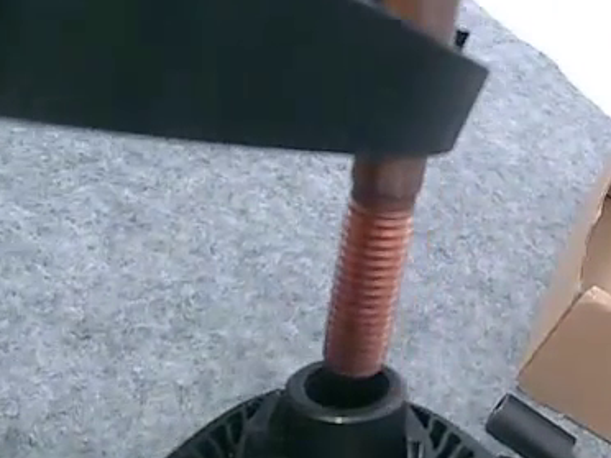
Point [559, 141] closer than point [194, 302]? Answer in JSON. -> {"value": false}
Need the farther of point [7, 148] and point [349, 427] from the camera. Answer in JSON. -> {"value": "point [7, 148]"}
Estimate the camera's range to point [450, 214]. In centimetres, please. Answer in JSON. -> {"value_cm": 40.0}
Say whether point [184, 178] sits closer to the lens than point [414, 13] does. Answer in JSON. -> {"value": false}
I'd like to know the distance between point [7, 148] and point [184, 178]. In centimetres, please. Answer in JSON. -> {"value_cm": 7.7}
